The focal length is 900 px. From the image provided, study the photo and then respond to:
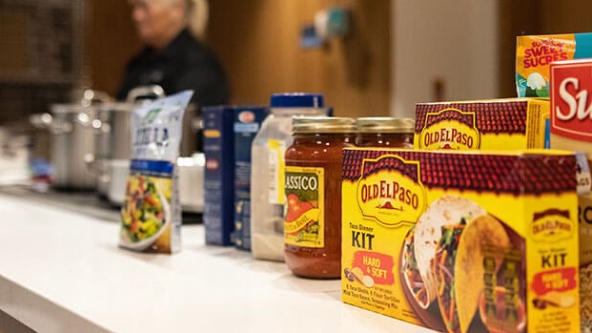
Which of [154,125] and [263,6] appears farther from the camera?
[263,6]

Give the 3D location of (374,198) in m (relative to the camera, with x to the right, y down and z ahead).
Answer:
(0.08, 0.03, 0.86)

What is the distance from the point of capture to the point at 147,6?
3525 mm

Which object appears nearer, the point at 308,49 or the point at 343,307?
the point at 343,307

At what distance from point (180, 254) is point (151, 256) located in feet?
0.15

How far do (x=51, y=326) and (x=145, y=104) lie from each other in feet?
1.82

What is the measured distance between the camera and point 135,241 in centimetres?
128

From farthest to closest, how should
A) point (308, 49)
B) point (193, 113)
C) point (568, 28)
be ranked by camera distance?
point (308, 49) > point (568, 28) > point (193, 113)

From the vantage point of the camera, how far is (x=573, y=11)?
11.6ft

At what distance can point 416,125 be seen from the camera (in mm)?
953

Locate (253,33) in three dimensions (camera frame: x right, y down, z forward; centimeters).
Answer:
(-23, -69, 471)

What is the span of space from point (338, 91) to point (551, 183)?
3.39 m

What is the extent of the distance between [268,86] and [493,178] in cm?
395

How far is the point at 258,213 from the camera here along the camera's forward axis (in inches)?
48.3

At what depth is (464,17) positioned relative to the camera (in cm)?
393

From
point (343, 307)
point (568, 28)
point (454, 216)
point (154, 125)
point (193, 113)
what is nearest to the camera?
point (454, 216)

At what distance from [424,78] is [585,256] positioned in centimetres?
313

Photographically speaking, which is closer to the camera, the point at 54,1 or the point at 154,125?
the point at 154,125

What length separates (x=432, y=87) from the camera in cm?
383

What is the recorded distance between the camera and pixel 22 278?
1.04m

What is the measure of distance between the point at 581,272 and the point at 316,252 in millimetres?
366

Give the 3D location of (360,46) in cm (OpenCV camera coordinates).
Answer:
(28, -52, 391)

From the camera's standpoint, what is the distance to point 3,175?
117 inches
